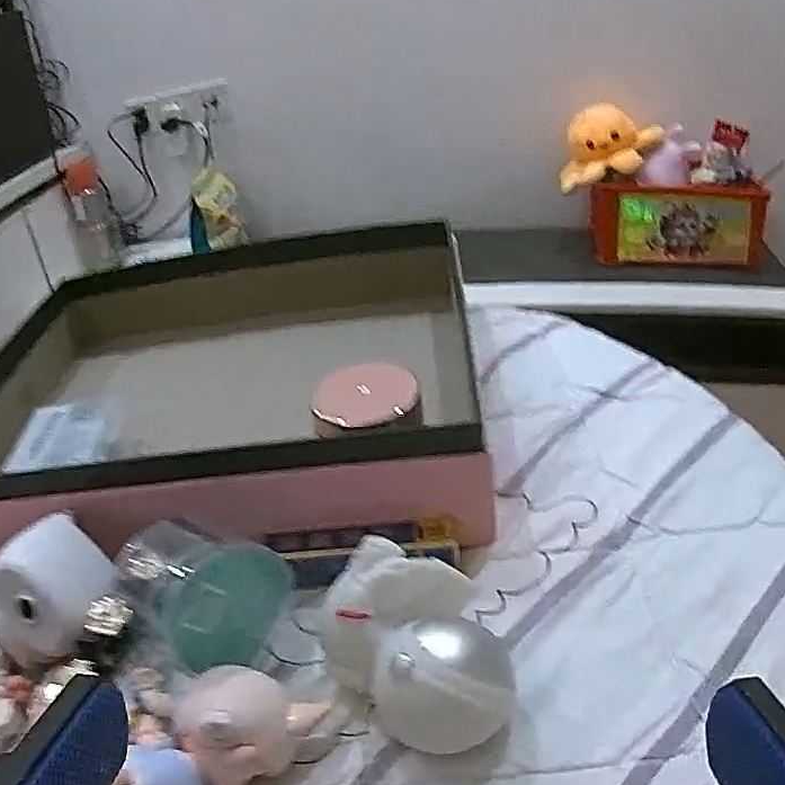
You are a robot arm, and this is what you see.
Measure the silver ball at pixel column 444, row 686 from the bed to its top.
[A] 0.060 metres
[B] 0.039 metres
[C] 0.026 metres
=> [B] 0.039 metres
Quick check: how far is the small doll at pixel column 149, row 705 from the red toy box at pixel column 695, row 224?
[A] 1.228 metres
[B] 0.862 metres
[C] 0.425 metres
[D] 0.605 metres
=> [A] 1.228 metres
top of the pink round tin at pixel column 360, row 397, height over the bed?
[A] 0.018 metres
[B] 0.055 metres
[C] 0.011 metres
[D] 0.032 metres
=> [B] 0.055 metres
